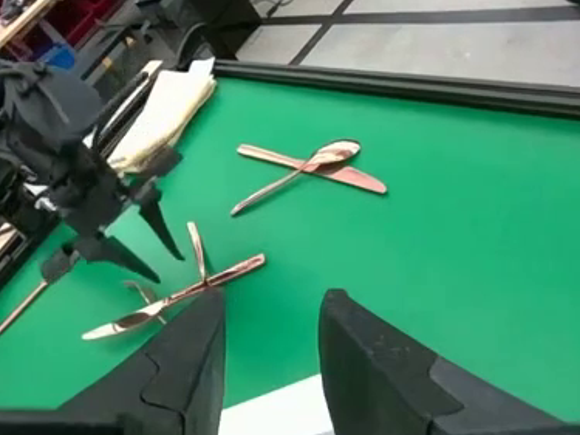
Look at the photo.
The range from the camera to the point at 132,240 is 63.5 centimetres.
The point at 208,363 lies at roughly 7.1 centimetres from the camera.
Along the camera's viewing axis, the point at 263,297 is 47.4 centimetres out.
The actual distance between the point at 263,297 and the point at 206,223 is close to 15.0 centimetres.
